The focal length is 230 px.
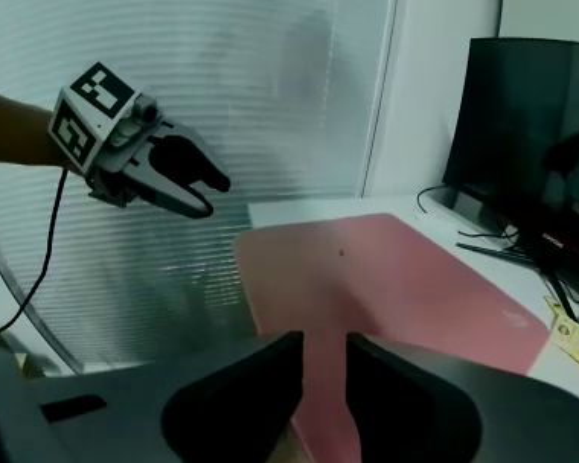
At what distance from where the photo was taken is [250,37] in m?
0.412

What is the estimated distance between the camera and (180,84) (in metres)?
0.427

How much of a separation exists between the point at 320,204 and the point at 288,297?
1.168ft

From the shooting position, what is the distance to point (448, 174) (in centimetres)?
49.6

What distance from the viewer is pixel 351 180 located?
2.156 feet

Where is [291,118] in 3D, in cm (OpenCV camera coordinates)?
(0.0, -27.5, 52.7)

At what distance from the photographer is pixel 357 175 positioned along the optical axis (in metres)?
0.655

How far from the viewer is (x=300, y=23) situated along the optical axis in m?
0.418

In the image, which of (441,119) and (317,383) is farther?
(441,119)

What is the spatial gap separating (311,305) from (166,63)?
0.536 m

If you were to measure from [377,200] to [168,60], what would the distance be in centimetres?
63.8

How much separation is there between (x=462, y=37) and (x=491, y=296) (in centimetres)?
81.0

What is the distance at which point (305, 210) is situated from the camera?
1.870 ft

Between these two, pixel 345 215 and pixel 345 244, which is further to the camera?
pixel 345 215

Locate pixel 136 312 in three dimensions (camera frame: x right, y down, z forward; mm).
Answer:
(-515, 267, 700)

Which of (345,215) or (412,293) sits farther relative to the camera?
(345,215)

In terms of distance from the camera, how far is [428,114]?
1.976 feet

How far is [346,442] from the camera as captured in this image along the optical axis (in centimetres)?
15.3

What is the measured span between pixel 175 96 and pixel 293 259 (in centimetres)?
41.8

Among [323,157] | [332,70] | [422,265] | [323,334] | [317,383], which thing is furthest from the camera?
[323,157]

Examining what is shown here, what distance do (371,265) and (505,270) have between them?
1.015 ft

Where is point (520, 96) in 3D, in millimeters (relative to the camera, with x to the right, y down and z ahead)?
(432, -266, 268)

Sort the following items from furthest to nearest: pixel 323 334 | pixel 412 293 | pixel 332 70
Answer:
pixel 332 70 > pixel 412 293 > pixel 323 334
